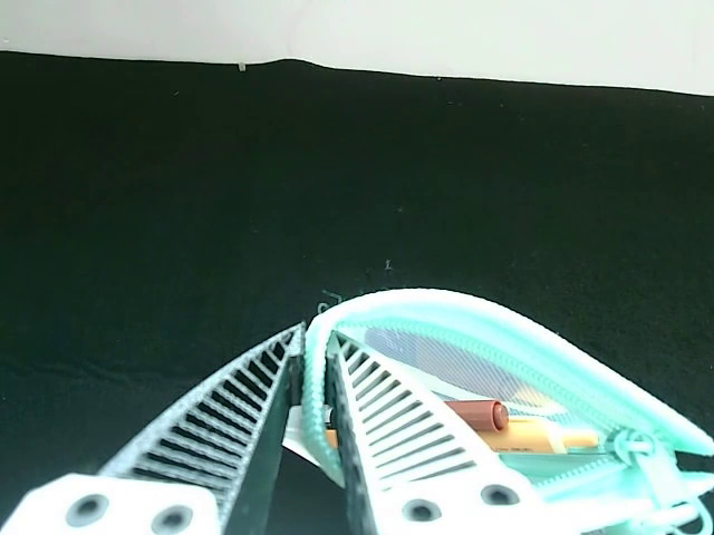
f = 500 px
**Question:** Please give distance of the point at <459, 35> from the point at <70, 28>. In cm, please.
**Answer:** about 30.2 centimetres

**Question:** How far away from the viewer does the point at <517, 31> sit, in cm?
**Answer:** about 38.2 centimetres

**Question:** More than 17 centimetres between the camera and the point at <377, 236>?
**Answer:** yes

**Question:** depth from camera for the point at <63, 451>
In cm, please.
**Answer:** about 27.7 centimetres

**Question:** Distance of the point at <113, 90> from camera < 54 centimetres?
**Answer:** yes

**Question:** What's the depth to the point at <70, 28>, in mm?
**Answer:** about 395 millimetres

